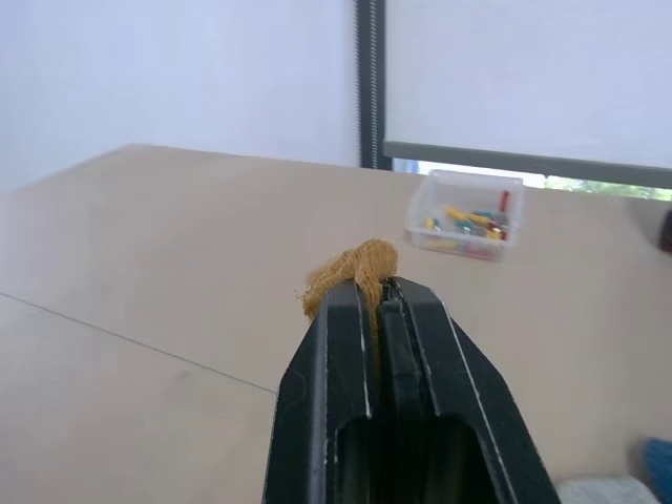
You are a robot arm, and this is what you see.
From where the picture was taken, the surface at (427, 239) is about 419 millimeters away.
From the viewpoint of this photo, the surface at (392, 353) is 66 millimeters away.
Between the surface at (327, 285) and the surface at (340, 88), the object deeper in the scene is the surface at (340, 88).
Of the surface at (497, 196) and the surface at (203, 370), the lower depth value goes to the surface at (203, 370).
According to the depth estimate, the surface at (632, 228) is 416 millimeters from the camera.
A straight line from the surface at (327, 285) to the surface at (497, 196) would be 401 millimeters long.
